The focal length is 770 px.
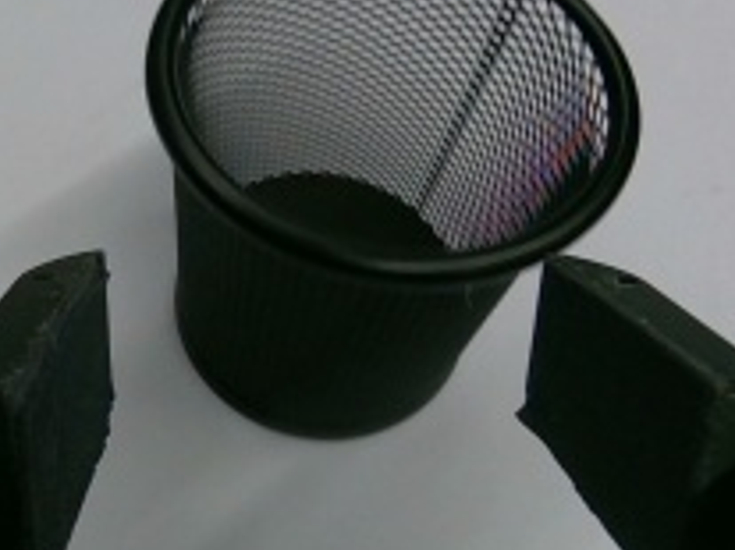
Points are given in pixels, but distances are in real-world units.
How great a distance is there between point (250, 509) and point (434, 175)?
10.3 centimetres

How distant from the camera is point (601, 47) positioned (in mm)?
162

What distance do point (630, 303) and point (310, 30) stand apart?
0.390 ft

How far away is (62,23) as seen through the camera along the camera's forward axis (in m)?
0.26

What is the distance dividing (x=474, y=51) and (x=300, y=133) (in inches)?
2.20

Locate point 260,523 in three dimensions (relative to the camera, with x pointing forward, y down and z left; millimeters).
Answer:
(194, 63, 27)

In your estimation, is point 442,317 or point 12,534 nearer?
point 12,534

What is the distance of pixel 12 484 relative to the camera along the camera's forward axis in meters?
0.07

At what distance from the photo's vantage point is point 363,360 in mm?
166

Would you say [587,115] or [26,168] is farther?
[26,168]

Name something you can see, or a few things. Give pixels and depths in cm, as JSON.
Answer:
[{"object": "cup", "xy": [303, 345], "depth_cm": 16.3}]

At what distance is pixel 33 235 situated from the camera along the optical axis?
0.22m

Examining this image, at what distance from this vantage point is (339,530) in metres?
0.20

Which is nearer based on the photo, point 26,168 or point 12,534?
point 12,534

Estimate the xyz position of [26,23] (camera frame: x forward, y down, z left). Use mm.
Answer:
(257, -90, 121)

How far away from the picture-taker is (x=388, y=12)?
7.25 inches

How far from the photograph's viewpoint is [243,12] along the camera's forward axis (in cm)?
16.8

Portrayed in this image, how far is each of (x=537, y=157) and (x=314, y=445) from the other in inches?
3.63
